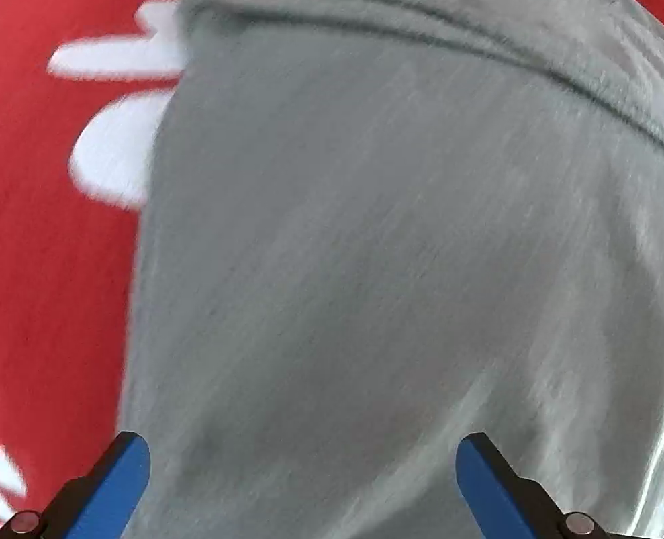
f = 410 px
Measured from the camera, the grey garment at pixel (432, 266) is 0.170m away.
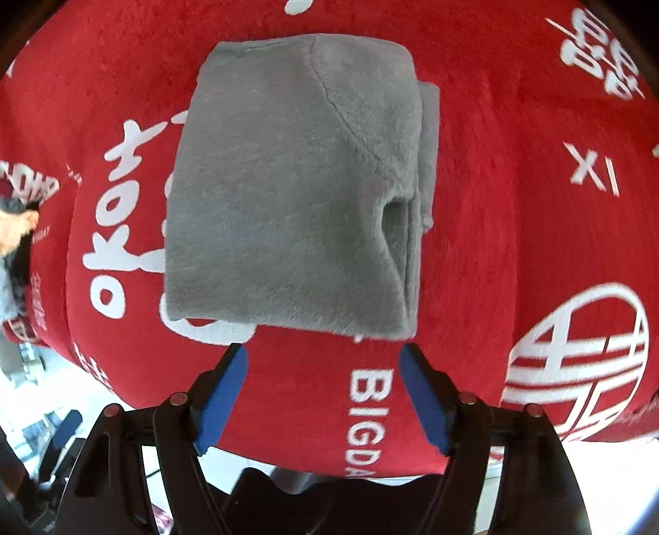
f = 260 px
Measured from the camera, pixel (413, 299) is 0.156m away.
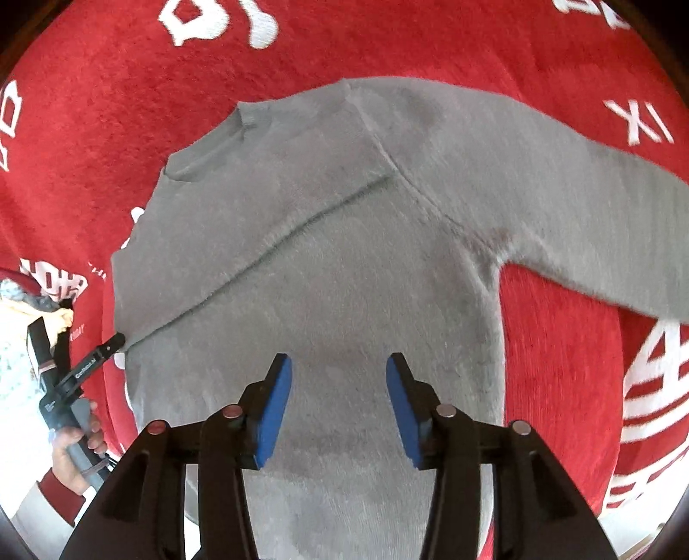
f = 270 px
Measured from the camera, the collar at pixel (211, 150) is 0.245m away.
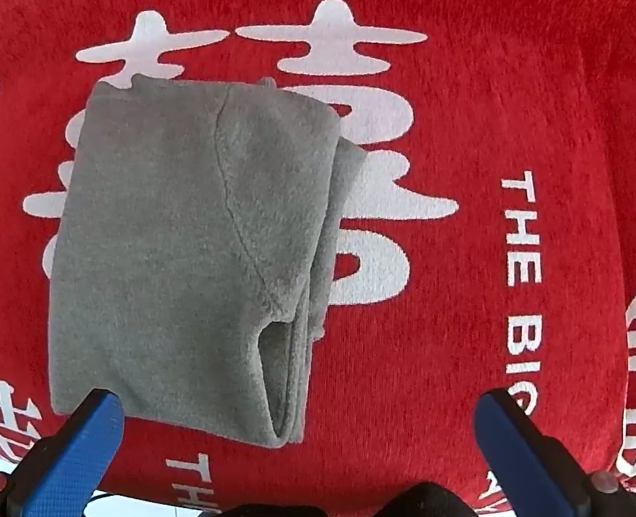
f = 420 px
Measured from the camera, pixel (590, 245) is 0.343m away.
